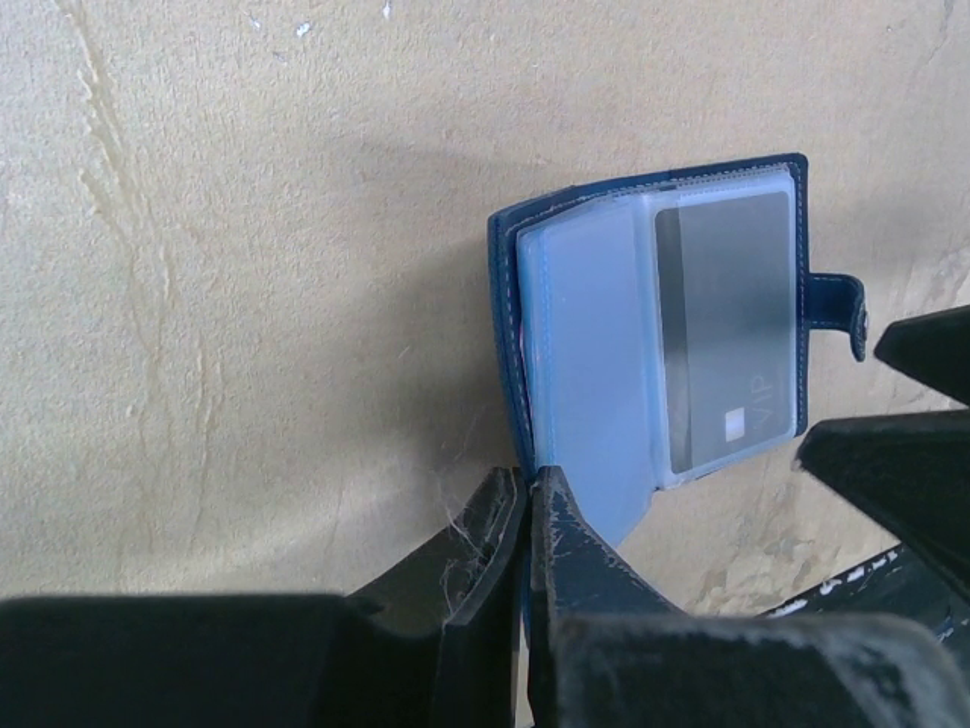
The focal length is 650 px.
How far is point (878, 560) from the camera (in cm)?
30.7
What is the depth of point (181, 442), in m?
0.148
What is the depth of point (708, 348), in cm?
20.9
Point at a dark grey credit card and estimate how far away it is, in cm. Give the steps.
Pixel: (726, 272)
Edge pixels: (723, 201), (739, 451)
Size in pixels = √((739 - 723)² + (451 - 201)²) = 251 px
Actual size ≈ 8.5 cm
Distance = focal length · actual size / size in pixels = 650 · 8.5 / 251 = 22.0 cm
